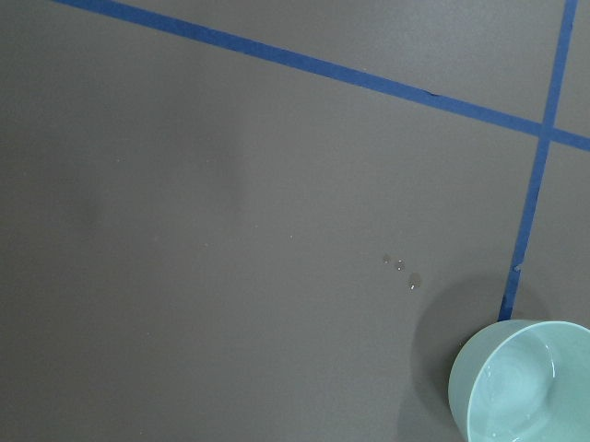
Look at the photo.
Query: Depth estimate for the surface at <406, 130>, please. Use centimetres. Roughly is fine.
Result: 30 cm.
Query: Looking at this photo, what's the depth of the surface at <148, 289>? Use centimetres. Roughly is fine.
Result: 28 cm.
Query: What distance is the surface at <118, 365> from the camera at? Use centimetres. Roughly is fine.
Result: 28 cm.
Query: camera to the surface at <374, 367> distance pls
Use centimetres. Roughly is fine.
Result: 31 cm.
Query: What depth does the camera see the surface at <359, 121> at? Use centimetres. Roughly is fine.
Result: 30 cm.
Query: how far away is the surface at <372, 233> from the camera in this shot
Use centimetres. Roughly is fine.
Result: 30 cm.
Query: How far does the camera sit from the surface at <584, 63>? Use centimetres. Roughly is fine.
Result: 32 cm.
